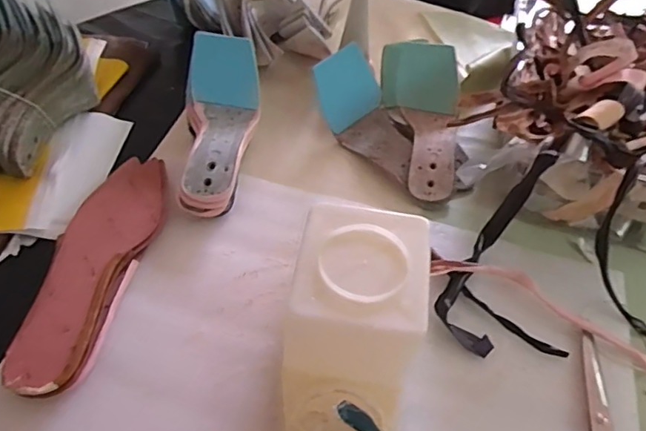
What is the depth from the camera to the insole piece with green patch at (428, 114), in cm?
61.0
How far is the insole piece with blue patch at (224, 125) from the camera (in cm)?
56.9
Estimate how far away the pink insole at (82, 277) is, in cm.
48.6
